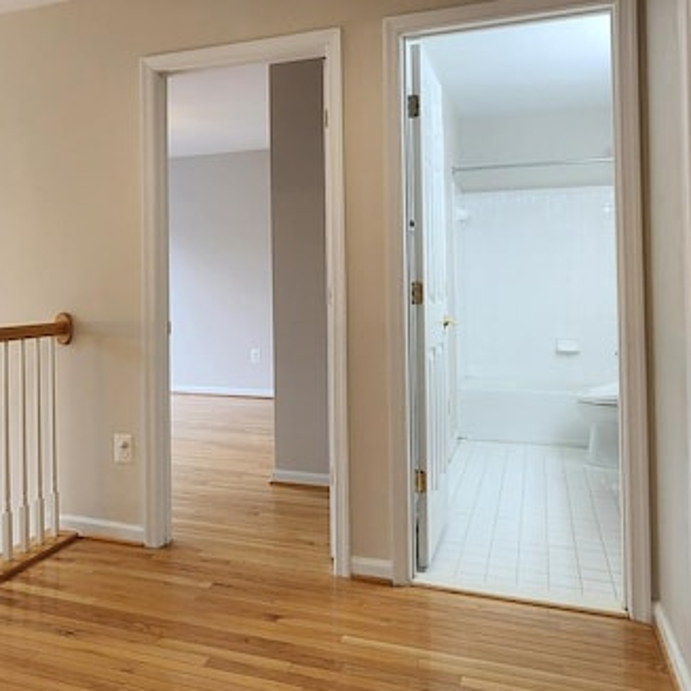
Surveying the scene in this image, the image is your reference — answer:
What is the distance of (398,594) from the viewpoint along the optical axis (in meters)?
2.62

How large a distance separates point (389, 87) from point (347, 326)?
870mm

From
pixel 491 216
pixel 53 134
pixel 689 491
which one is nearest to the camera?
pixel 689 491

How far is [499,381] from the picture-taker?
545 cm

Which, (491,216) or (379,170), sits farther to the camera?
(491,216)

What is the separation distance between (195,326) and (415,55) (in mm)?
5073

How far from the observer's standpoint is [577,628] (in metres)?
2.46

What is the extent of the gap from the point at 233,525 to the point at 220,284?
4.26m

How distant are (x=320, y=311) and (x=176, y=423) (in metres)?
2.32

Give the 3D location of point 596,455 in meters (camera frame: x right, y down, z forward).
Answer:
(1.45, 0.63, 4.69)

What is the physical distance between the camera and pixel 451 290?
4.24 m

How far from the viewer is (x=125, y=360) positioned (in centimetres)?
292

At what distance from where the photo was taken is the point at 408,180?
2634mm

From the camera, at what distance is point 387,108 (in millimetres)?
2556

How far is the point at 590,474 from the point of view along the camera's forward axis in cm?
446

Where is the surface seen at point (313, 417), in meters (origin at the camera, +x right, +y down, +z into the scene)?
(-0.19, 0.38, 4.00)

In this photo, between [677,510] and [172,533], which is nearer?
[677,510]

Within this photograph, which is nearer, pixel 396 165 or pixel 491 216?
pixel 396 165

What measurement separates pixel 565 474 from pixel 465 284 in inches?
65.4

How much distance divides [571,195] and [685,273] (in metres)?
3.72

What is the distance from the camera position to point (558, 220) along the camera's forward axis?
5.43 metres

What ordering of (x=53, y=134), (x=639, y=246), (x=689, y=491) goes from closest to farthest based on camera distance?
(x=689, y=491) < (x=639, y=246) < (x=53, y=134)

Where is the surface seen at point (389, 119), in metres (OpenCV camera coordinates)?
(0.15, -0.81, 2.56)
